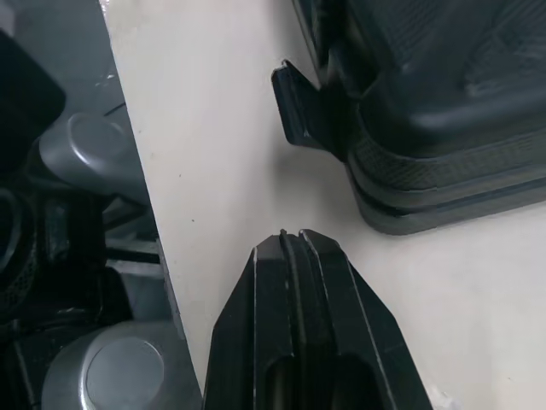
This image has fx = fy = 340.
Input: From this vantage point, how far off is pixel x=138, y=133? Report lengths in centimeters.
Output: 16.8 cm
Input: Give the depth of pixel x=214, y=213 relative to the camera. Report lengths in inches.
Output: 5.3 in
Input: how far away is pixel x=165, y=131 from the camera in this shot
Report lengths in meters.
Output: 0.164 m
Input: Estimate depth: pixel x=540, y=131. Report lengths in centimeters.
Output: 6.9 cm
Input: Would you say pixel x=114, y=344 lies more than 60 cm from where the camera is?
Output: no
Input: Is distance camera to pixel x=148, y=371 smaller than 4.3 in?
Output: no
